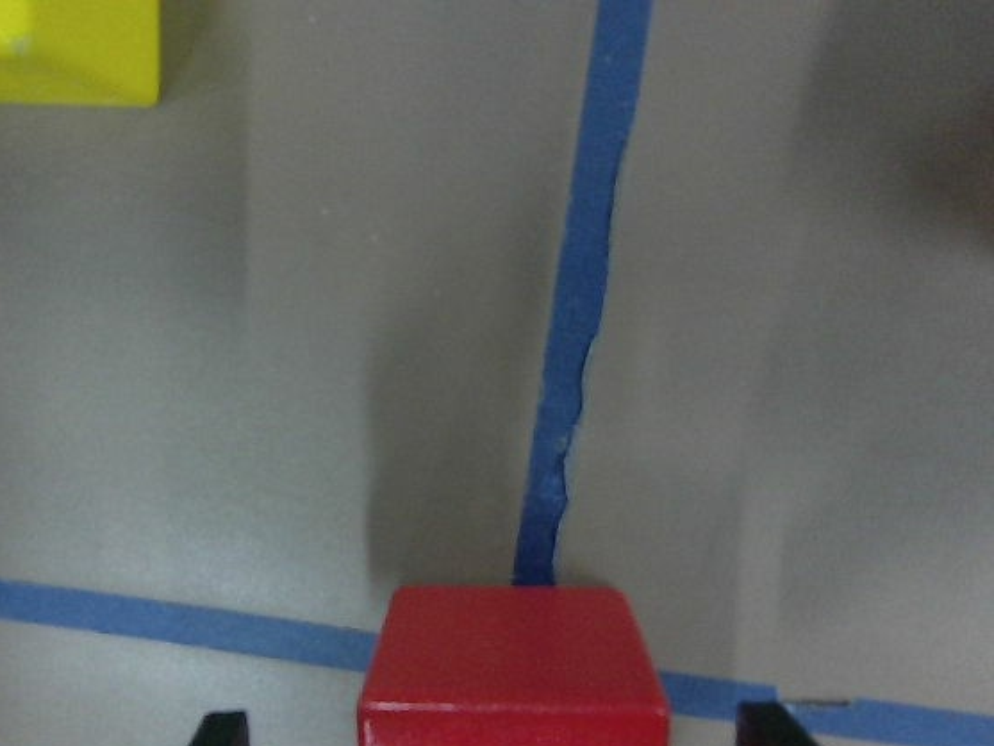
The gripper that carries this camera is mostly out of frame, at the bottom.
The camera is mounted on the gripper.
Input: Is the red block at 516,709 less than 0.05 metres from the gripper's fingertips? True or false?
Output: True.
